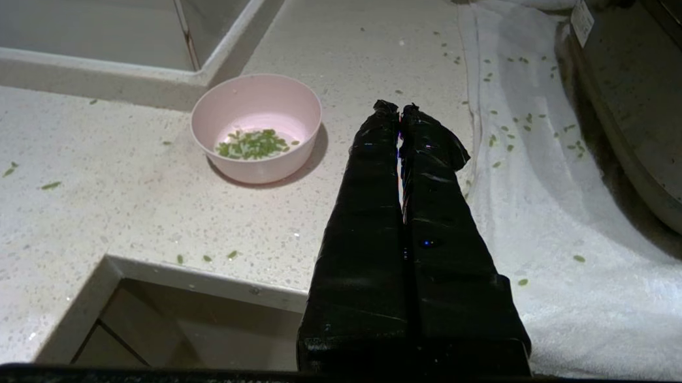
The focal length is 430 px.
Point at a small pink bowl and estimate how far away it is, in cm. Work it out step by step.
Location: (264, 100)
Endpoints: (191, 129), (318, 129)
Size in the image = 318 − 191 = 127 px
Real size ≈ 11.9 cm
Distance from the camera = focal length × real size ÷ size in the image = 430 × 11.9 ÷ 127 = 40.3 cm
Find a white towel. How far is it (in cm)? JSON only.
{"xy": [645, 308], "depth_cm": 31.9}
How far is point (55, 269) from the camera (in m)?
0.333
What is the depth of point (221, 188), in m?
0.393
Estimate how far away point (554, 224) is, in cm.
37.0
